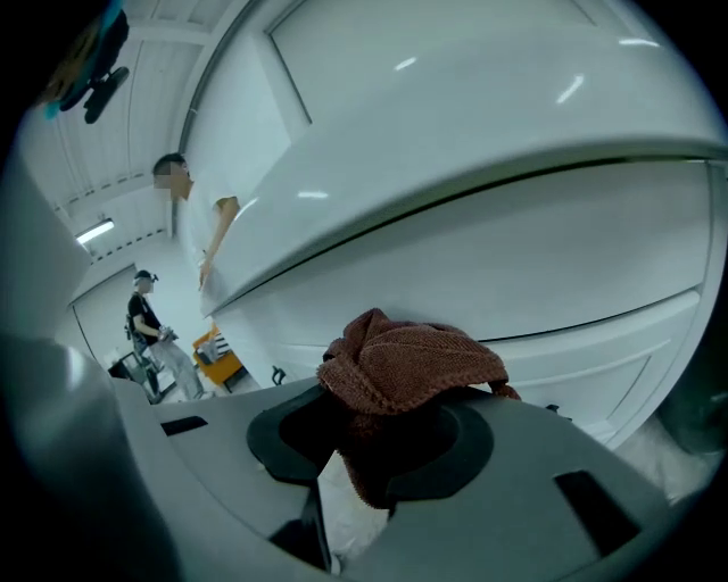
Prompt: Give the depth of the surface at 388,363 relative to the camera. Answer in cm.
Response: 7.7

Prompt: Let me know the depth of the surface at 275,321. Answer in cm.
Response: 19.9

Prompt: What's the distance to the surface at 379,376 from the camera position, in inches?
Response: 2.9

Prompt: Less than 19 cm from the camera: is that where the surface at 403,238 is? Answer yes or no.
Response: Yes

